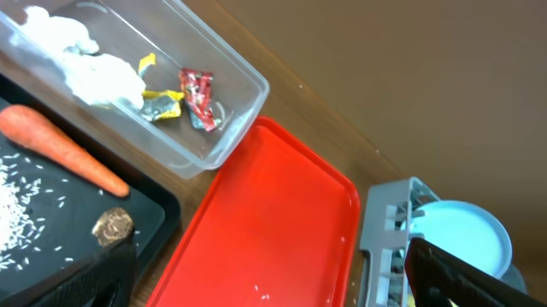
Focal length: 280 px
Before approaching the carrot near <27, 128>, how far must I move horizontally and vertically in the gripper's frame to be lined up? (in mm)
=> left: 261 mm, down: 31 mm
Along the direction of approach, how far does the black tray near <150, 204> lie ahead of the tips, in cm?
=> about 22.9 cm
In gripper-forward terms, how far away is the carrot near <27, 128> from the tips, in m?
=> about 0.201 m
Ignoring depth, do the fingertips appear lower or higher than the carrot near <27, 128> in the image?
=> lower
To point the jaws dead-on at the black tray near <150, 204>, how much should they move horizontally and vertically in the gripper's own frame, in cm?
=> left: 16.4 cm, down: 14.9 cm
